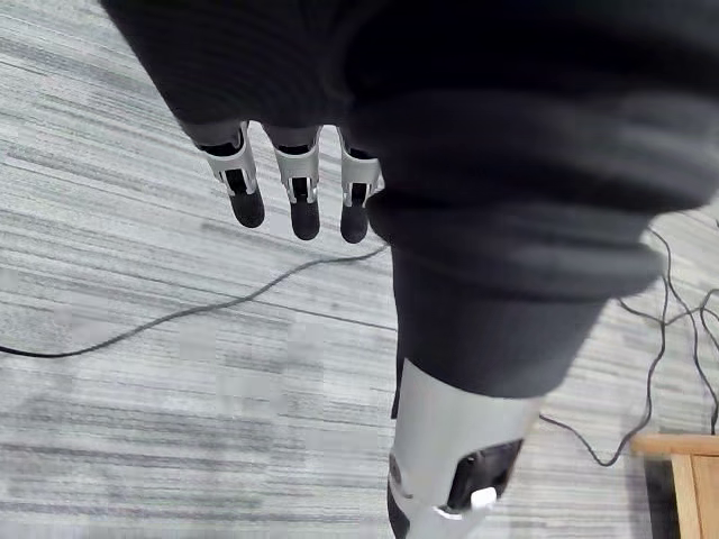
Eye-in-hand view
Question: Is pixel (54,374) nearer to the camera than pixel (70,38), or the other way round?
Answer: Pixel (54,374).

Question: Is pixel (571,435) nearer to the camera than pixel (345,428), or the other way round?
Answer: Pixel (345,428).

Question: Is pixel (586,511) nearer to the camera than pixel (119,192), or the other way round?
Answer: Pixel (119,192).

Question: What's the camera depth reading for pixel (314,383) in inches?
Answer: Roughly 23.9 inches.

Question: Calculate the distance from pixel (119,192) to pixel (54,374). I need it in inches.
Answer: They're about 11.6 inches apart.

